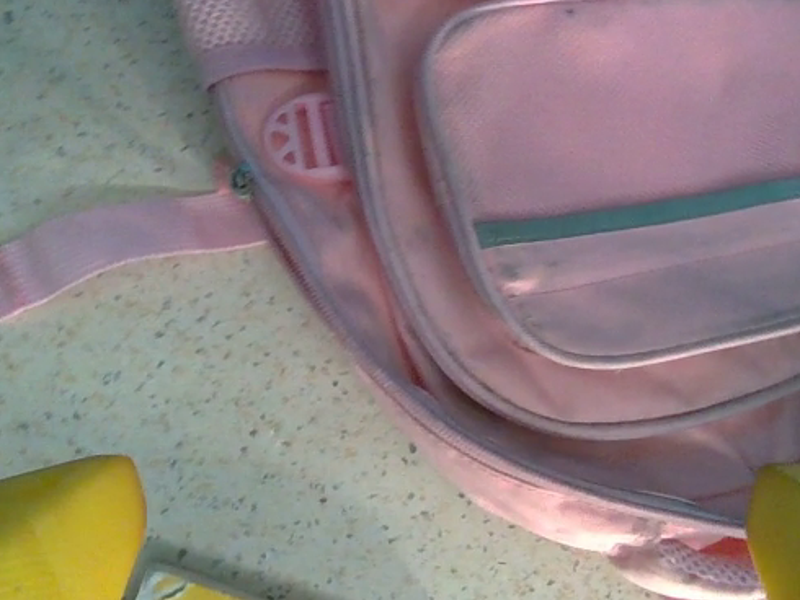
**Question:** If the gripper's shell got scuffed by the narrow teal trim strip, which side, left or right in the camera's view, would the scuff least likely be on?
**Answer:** left

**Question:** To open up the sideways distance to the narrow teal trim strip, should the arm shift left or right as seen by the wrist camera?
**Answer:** left

